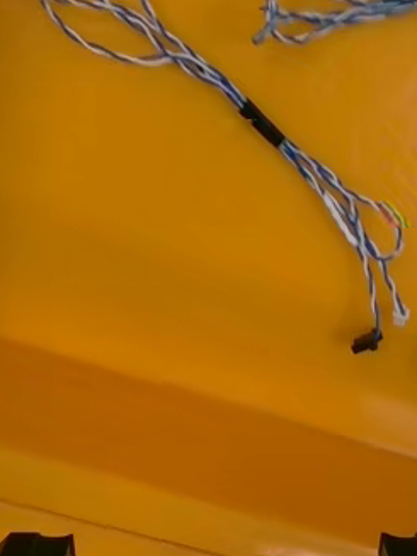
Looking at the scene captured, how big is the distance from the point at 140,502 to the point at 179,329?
7.1 centimetres

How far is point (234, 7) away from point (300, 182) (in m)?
0.066

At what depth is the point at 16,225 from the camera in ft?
0.793

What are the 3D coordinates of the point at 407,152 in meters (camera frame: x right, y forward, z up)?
(0.073, 0.242, 0.046)

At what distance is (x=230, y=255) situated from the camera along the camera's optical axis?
0.248m

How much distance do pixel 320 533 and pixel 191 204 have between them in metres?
0.116

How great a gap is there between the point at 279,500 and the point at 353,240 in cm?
9.4

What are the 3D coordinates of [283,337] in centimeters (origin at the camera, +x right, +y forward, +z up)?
(2.8, 25.7, -2.2)

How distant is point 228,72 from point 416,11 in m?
0.070

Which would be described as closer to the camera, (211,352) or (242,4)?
(242,4)

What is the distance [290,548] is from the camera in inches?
8.13

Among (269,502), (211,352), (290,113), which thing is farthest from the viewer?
(211,352)

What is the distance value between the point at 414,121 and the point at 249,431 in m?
0.128

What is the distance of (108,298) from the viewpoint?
25.0 centimetres

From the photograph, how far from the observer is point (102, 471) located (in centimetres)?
20.0

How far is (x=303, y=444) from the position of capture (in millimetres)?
254

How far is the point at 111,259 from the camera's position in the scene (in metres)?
0.246

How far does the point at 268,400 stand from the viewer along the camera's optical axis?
26.3cm

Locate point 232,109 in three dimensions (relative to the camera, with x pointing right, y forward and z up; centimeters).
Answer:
(0.9, 23.5, 6.0)

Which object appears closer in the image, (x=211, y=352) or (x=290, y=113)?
(x=290, y=113)

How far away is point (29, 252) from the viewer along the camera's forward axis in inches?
9.62

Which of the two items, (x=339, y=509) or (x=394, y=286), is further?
(x=394, y=286)

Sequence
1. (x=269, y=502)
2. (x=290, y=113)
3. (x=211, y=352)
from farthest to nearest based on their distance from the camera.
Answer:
(x=211, y=352), (x=290, y=113), (x=269, y=502)
